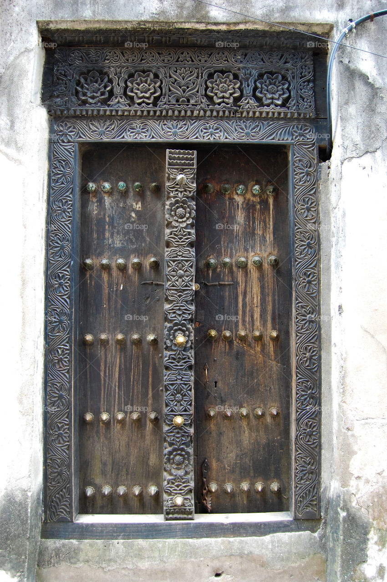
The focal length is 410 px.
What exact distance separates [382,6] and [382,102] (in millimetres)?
581

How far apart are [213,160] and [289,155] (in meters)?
0.49

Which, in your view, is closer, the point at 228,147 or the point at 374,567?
the point at 374,567

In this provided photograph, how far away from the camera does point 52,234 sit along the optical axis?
2422 mm

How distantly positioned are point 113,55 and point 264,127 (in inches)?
40.4

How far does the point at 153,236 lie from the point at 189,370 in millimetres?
874

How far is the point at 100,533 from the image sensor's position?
2.29 m

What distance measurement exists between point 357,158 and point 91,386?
2.06 metres

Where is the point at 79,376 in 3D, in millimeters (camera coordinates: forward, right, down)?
(2521, -700, 529)

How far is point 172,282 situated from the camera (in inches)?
94.3

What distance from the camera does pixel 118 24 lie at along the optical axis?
2.38 meters

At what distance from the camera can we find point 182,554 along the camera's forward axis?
88.5 inches

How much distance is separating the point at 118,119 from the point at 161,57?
0.48 meters

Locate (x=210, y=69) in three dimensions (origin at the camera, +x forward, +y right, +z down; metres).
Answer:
(2.50, 0.10, -1.36)

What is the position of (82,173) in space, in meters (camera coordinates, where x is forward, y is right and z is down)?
(2.61, -0.71, -0.75)

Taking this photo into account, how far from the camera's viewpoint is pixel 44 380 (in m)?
2.37

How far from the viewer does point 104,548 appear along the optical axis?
2.26 meters

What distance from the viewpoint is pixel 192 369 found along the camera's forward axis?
2381 mm

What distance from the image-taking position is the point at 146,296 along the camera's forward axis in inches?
101
